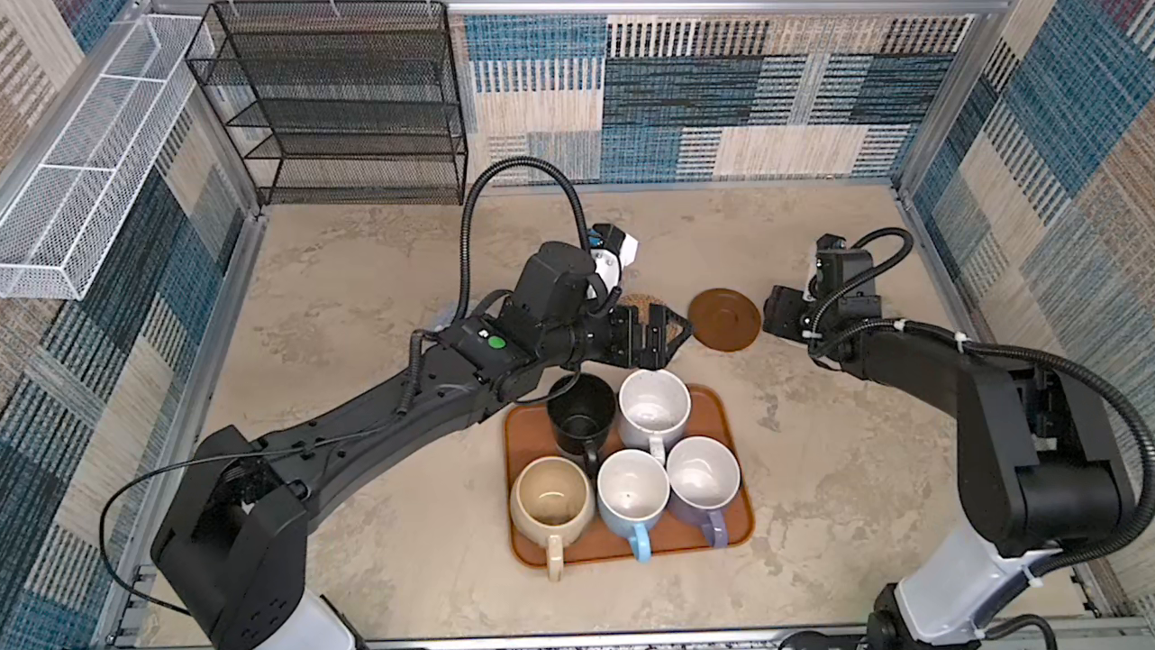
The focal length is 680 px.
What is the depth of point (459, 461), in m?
0.917
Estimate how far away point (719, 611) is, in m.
0.797
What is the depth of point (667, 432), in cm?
84.1
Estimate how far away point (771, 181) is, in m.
1.260
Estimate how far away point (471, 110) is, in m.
1.138
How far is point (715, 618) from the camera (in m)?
0.793
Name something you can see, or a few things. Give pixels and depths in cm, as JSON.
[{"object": "beige ceramic mug", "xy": [553, 498], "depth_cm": 86.6}, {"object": "brown plastic serving tray", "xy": [595, 478], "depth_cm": 78.8}, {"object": "white mug blue handle", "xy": [633, 484], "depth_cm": 83.3}, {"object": "white mug purple handle", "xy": [704, 473], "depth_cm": 86.6}, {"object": "black wire shelf rack", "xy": [324, 103], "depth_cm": 111.5}]
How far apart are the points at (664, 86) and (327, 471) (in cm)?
84.4
